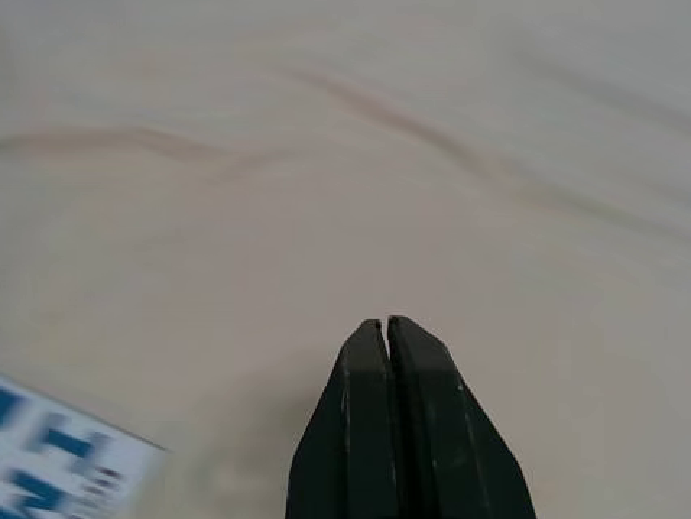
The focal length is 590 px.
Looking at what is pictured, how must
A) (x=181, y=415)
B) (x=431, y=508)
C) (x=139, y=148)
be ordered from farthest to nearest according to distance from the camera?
(x=139, y=148) > (x=181, y=415) > (x=431, y=508)

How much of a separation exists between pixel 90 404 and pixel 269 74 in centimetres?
26.9

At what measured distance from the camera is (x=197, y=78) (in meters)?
0.457

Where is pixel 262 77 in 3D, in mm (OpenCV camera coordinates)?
(-64, -140, 449)

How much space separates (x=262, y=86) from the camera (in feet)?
1.461

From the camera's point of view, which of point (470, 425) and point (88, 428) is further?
point (88, 428)

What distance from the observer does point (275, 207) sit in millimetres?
390

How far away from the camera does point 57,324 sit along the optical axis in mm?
376

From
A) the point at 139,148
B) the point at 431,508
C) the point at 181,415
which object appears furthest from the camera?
the point at 139,148

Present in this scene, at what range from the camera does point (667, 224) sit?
1.168ft

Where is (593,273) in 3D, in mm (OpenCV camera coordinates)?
(145, 8, 346)

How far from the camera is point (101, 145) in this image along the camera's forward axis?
43.8 cm

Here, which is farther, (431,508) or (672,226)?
(672,226)

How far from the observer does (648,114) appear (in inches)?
15.49

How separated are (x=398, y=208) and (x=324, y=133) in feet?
0.276

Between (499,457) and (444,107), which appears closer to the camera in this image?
(499,457)

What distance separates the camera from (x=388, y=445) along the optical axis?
2.89 inches

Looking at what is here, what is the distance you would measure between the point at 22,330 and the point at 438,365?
36.8 cm

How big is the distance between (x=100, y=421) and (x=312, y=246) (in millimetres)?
165

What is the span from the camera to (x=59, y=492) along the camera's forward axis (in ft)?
1.073

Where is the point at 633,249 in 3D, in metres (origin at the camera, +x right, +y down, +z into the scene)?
(0.170, -0.006, 0.351)

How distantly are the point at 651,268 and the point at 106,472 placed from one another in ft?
1.101
